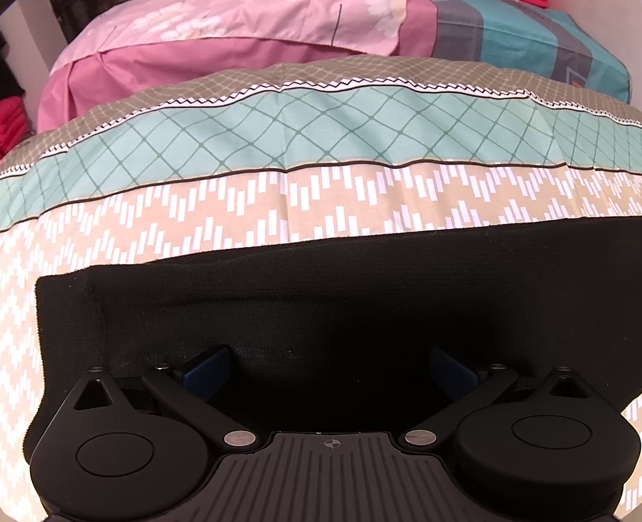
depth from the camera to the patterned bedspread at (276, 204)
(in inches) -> 7 in
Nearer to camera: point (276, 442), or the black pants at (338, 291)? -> point (276, 442)
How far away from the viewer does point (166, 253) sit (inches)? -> 7 in
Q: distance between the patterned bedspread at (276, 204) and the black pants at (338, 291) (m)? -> 0.07 m
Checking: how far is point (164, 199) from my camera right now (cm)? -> 18 cm
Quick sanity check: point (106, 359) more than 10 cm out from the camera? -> yes
